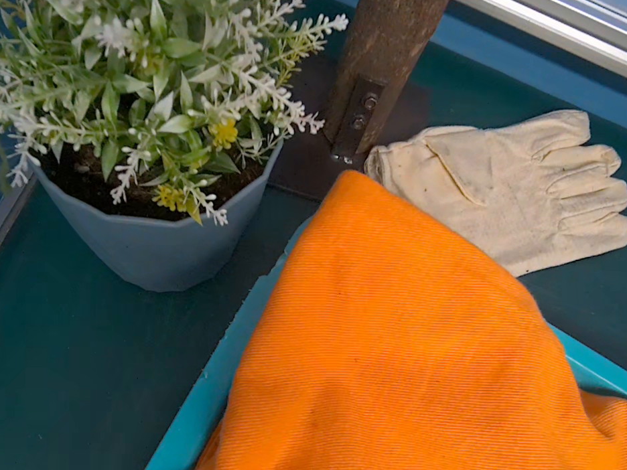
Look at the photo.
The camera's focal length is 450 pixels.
Which one's further back, the point at <552, 126> or the point at <383, 334>?
Answer:
The point at <552, 126>.
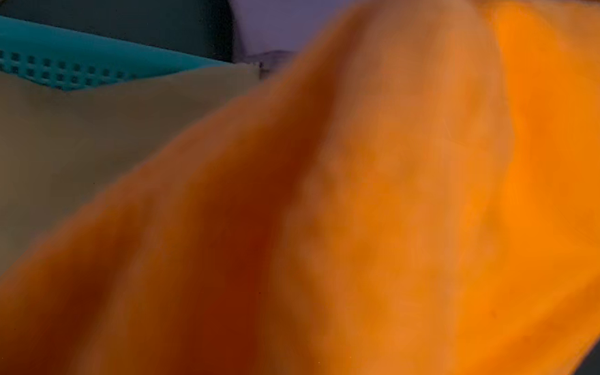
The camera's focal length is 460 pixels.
Which one's further back, the point at <145, 5> or the point at <577, 225>?
Answer:
The point at <145, 5>.
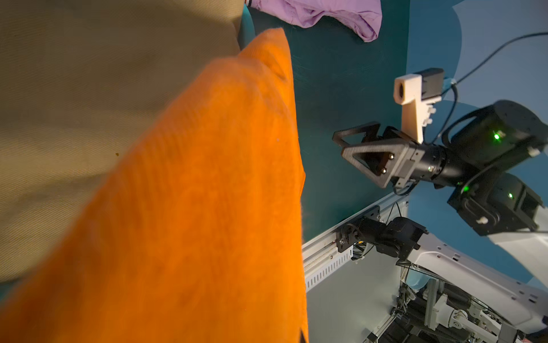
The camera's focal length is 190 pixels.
Which one's further back, the point at <409, 158> or the point at <360, 23>?
Answer:
The point at <360, 23>.
